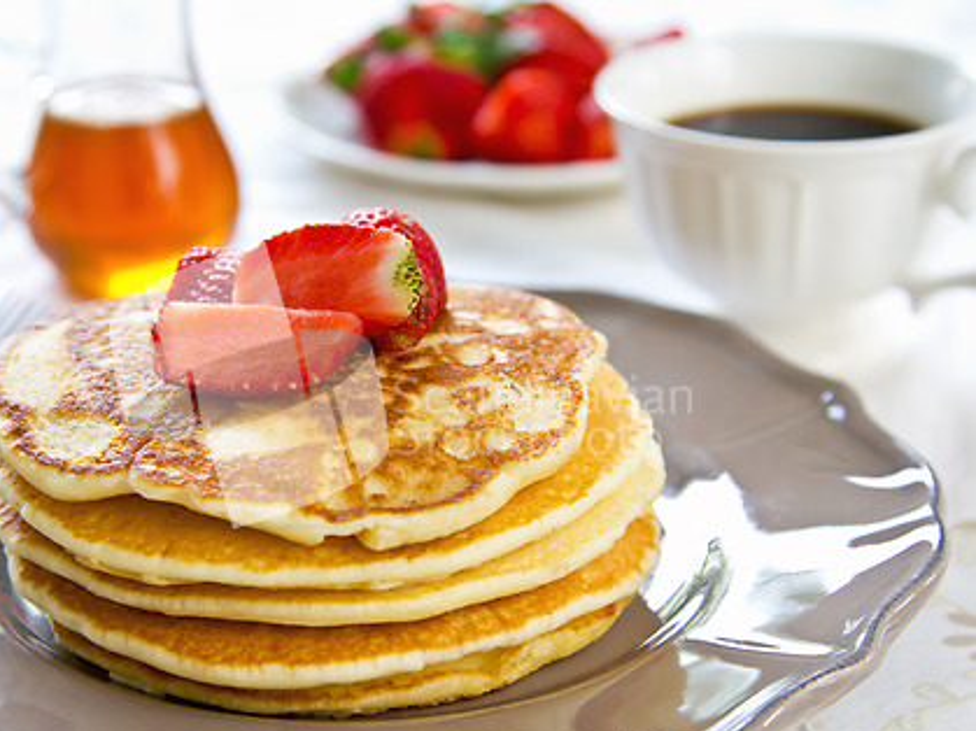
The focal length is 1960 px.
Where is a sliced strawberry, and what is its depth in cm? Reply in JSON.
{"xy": [252, 348], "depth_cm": 34.9}
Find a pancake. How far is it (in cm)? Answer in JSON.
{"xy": [348, 601], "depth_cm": 33.1}
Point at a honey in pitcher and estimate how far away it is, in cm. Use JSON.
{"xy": [129, 182], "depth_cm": 49.3}
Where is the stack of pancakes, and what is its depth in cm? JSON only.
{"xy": [324, 511], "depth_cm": 32.7}
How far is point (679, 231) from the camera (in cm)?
49.8
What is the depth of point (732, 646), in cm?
33.7
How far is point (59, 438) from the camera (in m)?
0.351
